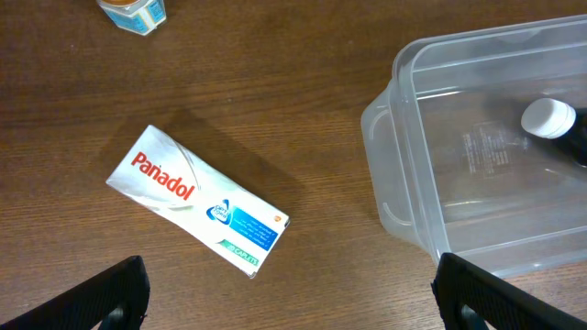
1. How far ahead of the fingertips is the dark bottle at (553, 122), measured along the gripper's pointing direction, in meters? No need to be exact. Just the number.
0.16
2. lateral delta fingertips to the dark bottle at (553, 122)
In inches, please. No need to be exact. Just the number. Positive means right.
8
